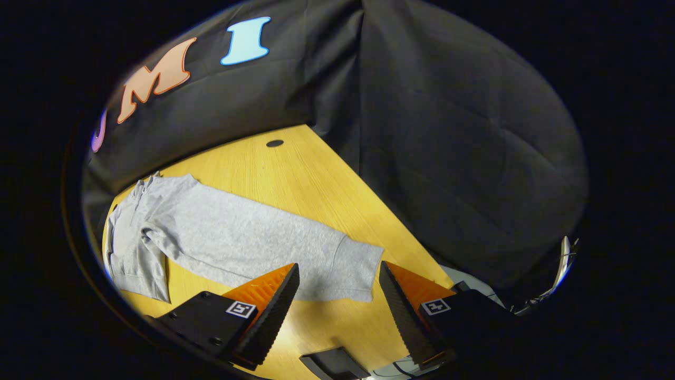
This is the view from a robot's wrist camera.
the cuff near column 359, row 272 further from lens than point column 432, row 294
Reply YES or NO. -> YES
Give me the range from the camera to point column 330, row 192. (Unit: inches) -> 12.7 inches
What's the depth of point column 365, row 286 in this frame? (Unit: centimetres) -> 18.1 centimetres
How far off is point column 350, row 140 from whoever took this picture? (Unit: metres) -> 0.788 metres
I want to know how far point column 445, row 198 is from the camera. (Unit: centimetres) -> 54.3 centimetres
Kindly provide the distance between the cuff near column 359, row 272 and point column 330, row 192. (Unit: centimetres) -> 17.7 centimetres
